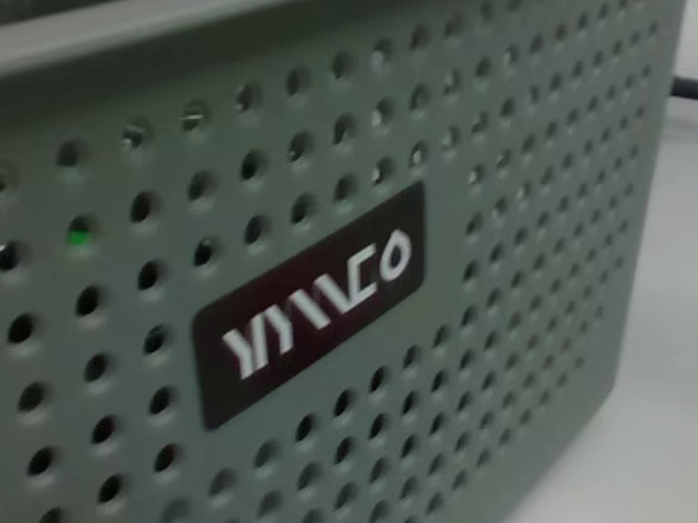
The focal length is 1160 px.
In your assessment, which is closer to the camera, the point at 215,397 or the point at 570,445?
the point at 215,397

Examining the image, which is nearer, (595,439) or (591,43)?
(591,43)

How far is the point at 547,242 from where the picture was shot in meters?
0.26

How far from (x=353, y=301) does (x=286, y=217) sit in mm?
27

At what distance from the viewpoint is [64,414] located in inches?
6.07

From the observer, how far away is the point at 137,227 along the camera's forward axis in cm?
15.4

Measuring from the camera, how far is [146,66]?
145 mm

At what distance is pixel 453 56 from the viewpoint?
20.1 cm

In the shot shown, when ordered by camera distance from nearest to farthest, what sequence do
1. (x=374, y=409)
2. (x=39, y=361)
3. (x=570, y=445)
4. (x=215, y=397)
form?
(x=39, y=361) → (x=215, y=397) → (x=374, y=409) → (x=570, y=445)

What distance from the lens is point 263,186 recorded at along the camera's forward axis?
171 millimetres

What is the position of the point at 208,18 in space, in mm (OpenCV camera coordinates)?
(-17, -30, 143)

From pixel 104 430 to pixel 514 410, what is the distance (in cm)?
12.8

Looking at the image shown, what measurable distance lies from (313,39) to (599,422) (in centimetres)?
20.8

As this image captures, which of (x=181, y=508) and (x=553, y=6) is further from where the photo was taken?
(x=553, y=6)

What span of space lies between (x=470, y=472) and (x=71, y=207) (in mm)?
139

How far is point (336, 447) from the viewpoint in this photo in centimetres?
20.7

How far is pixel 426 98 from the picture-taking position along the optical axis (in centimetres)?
19.8

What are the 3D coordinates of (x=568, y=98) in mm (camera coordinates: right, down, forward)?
(46, -34, 246)

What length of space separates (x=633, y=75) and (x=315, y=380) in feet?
0.41

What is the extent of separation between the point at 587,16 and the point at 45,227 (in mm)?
139

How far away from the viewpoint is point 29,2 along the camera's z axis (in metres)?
0.42

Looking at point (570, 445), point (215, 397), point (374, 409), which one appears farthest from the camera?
point (570, 445)

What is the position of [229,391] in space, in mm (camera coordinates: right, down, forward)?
(-18, 20, 178)
